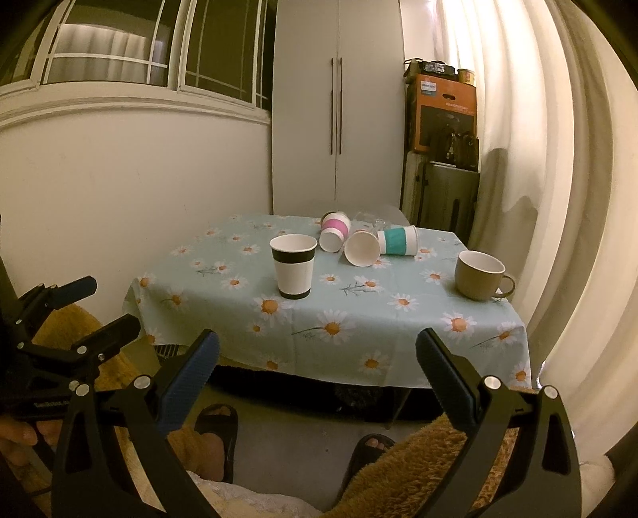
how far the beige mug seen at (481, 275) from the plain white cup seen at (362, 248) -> 244 millimetres.
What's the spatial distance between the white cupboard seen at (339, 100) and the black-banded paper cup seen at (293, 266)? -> 1667 millimetres.
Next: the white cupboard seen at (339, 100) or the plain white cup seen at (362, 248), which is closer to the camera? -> The plain white cup.
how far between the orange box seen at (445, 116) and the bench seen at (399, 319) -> 1445 millimetres.
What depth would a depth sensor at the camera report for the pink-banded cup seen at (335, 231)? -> 550 millimetres.
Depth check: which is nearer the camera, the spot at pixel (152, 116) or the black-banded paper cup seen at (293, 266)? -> The black-banded paper cup seen at (293, 266).
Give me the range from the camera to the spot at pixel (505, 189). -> 858 millimetres.
